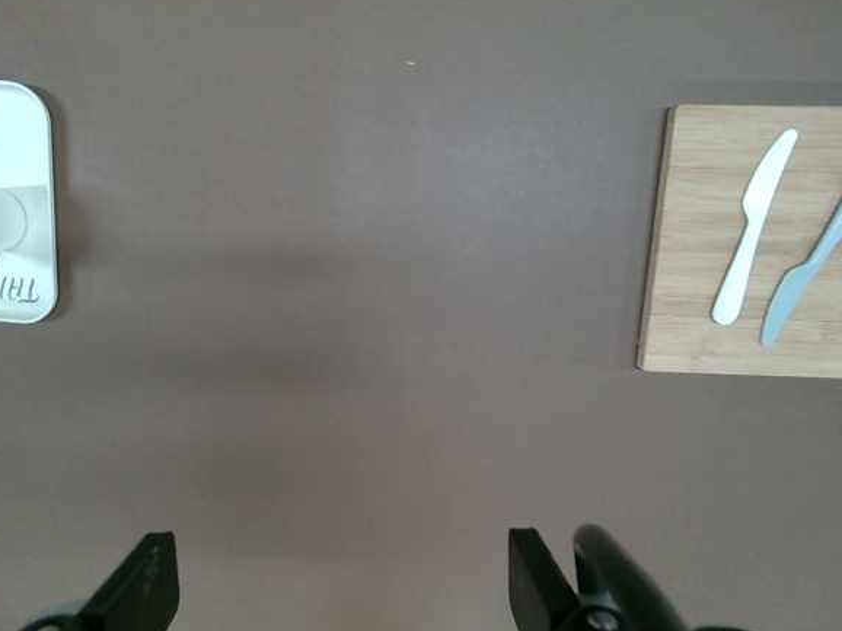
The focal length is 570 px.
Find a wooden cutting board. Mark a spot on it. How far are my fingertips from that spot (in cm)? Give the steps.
Where the fingertips would meet: pixel (341, 538), depth ≈ 16.4 cm
Wooden cutting board: pixel (717, 144), depth ≈ 48.6 cm
Forward = object depth − fingertip depth = 48.6 − 16.4 = 32.2 cm
Right of the fingertips ≈ 30.6 cm
Down from the fingertips ≈ -22.4 cm
Distance = √(forward² + right² + down²) = √(32.2² + 30.6² + (-22.4)²) = 49.7 cm
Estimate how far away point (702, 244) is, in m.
0.503
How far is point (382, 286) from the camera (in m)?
0.536
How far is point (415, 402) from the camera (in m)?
0.560
